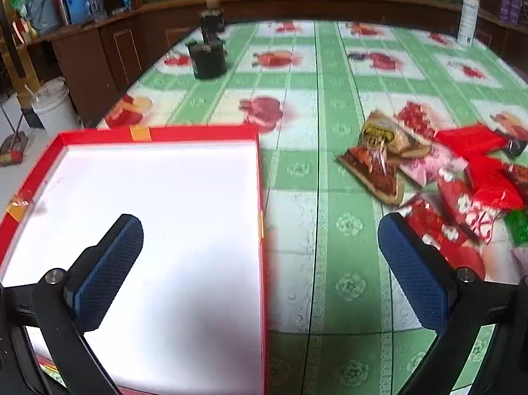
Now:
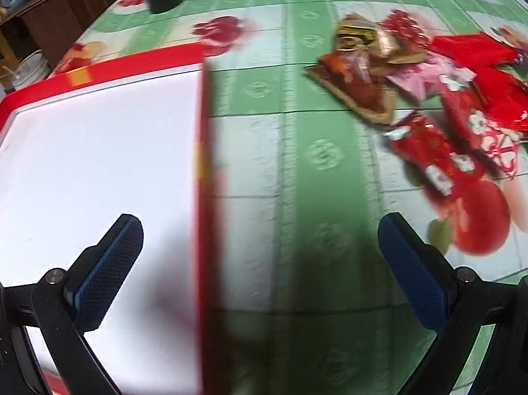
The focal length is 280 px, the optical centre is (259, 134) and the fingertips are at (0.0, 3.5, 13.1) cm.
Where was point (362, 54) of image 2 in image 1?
[382, 151]
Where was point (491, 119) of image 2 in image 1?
[475, 199]
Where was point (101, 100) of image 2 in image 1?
[160, 157]
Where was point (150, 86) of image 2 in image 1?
[209, 154]
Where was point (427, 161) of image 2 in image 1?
[423, 231]
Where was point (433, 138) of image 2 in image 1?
[429, 215]
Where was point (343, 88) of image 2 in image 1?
[366, 175]
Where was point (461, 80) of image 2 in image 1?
[456, 170]
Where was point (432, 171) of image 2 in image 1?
[426, 239]
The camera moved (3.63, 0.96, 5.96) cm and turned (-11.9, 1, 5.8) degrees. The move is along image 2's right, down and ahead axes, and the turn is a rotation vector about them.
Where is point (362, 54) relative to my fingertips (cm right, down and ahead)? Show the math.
In image 1: (382, 151)
Lens distortion: too large to triangulate
Depth ≈ 18.1 cm
Right of the camera ≈ 7.1 cm
Down from the camera ≈ -5.5 cm
Offset = (right, down, depth) − fingertips = (7.1, -5.5, 18.1) − (0.0, 3.5, 13.1) = (7.1, -9.0, 5.0) cm
Would the fingertips close on that exact spot? no
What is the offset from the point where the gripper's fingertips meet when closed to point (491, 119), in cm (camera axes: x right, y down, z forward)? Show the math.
In image 1: (475, 199)
Lens distortion: too large to triangulate
Depth ≈ 13.9 cm
Right of the camera ≈ 15.5 cm
Down from the camera ≈ -1.0 cm
Offset = (right, down, depth) − fingertips = (15.5, -1.0, 13.9) − (0.0, 3.5, 13.1) = (15.5, -4.5, 0.8) cm
Would the fingertips close on that exact spot? no
